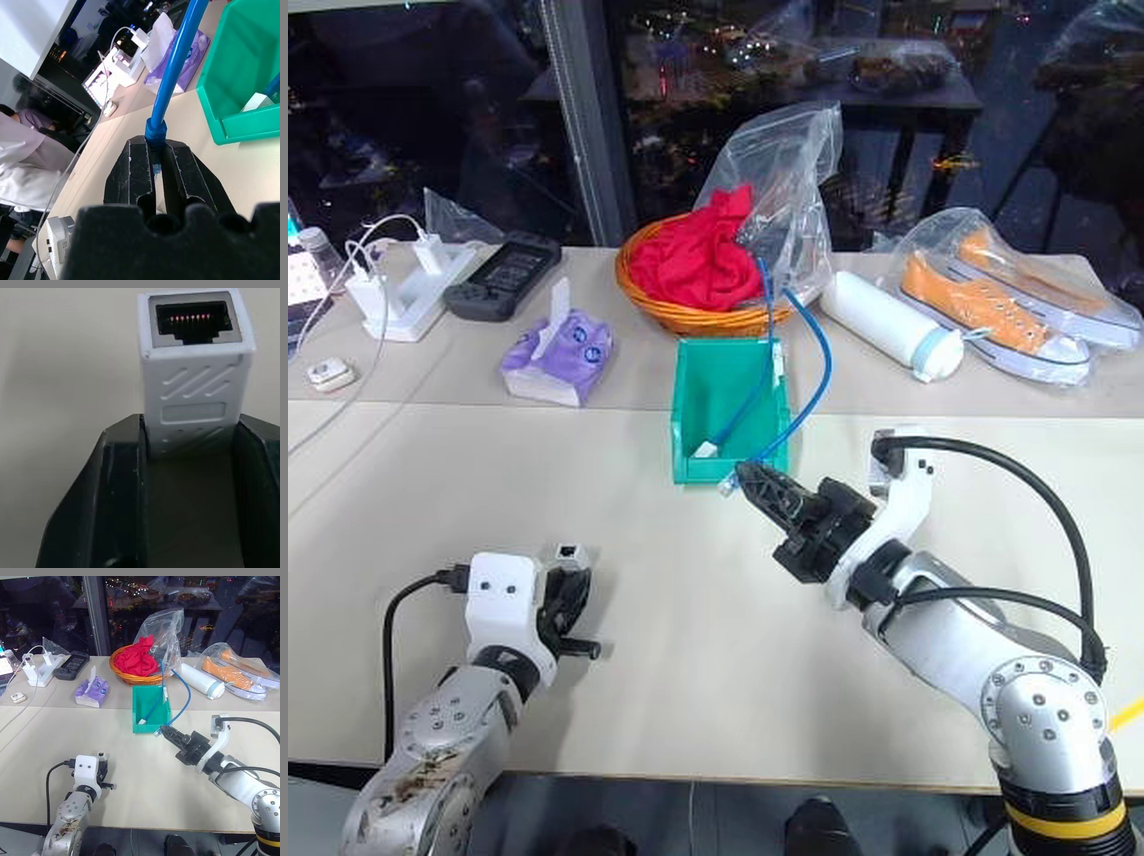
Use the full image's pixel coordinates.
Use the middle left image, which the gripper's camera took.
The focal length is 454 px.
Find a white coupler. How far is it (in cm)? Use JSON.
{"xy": [195, 376], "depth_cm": 8.2}
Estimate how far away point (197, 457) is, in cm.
9.9
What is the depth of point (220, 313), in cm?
8.5
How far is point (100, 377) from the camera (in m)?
0.113
